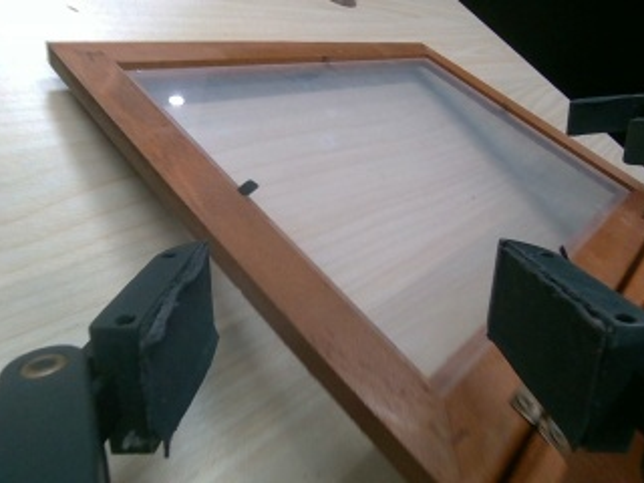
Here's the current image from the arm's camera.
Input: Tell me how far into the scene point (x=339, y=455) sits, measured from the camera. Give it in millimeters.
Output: 133 millimeters
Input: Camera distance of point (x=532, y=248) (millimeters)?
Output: 91 millimeters
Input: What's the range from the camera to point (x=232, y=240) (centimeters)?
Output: 11.0 centimeters
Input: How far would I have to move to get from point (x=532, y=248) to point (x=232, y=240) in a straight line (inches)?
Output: 2.7 inches
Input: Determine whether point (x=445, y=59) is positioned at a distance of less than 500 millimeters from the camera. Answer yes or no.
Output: yes
